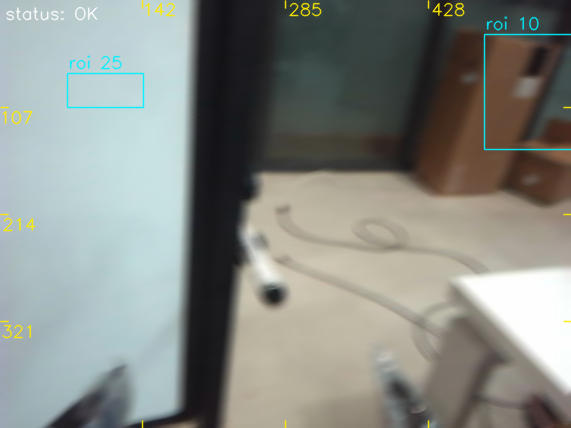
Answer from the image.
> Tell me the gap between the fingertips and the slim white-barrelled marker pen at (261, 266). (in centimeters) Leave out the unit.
17.9
